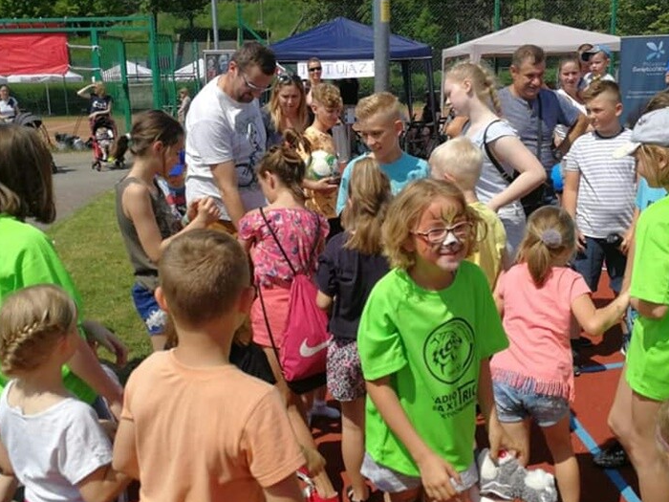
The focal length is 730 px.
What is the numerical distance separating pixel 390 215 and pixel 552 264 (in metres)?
1.08

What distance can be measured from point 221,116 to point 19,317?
2303 millimetres

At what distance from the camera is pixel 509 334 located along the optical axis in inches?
128

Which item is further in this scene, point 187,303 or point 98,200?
point 98,200

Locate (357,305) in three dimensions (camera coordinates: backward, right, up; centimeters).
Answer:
(-336, 11, -25)

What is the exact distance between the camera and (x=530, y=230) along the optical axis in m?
3.21

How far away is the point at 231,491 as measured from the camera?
6.18 ft

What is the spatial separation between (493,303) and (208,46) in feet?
105

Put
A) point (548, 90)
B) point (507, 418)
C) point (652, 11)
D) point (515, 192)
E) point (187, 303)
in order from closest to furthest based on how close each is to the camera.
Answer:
point (187, 303) → point (507, 418) → point (515, 192) → point (548, 90) → point (652, 11)

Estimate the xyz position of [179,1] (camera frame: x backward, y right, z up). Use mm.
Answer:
(-63511, -13505, 21702)

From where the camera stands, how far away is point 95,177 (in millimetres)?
15758

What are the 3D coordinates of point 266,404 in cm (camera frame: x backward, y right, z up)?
(-180, -17, -38)

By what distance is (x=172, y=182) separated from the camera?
5760mm

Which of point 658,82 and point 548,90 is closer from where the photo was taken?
point 548,90

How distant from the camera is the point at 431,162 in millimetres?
3701

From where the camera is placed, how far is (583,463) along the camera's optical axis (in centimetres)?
405

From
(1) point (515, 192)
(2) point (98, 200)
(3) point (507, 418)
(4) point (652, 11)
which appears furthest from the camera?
(4) point (652, 11)

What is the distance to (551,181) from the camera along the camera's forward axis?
19.6 feet

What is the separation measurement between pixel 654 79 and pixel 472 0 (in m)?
26.1

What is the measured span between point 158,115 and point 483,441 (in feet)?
8.47

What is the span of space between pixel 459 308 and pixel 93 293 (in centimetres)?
564

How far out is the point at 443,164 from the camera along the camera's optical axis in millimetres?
3507

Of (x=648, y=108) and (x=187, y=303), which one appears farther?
(x=648, y=108)
